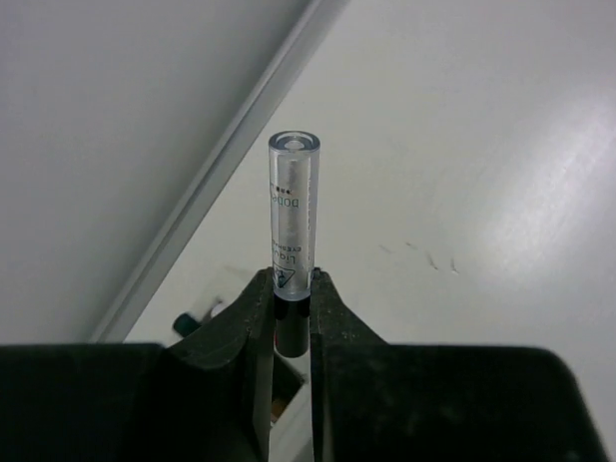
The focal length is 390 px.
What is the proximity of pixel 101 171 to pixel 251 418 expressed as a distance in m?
0.356

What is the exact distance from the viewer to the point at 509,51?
332 millimetres

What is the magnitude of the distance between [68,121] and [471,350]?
37.5cm

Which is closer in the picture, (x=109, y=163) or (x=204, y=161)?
(x=109, y=163)

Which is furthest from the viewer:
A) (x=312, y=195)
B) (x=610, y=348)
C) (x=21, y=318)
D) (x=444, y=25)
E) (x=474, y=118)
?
(x=21, y=318)

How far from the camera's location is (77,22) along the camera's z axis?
29.3 cm

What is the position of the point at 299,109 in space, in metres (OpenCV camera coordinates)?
(-0.009, -0.123, 0.393)

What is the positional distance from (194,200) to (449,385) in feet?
1.402

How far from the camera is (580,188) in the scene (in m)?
0.294

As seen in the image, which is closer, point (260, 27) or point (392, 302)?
point (392, 302)

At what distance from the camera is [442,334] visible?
308 millimetres

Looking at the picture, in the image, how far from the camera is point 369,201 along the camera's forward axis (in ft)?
1.148

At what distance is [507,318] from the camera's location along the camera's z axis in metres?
0.294

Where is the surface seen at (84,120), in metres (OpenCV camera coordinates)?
(-0.191, -0.095, 0.334)

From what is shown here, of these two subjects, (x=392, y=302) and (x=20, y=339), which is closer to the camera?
(x=392, y=302)

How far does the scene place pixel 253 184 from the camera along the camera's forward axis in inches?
15.55

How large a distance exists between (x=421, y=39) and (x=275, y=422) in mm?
345

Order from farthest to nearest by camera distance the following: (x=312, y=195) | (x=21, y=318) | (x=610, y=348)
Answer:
(x=21, y=318) → (x=610, y=348) → (x=312, y=195)

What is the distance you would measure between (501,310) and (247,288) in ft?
0.807

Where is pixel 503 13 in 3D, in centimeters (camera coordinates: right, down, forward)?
(17.3, -19.3, 34.0)

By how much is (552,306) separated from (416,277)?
0.330ft

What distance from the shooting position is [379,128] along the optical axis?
0.360 m

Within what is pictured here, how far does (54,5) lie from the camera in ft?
0.911
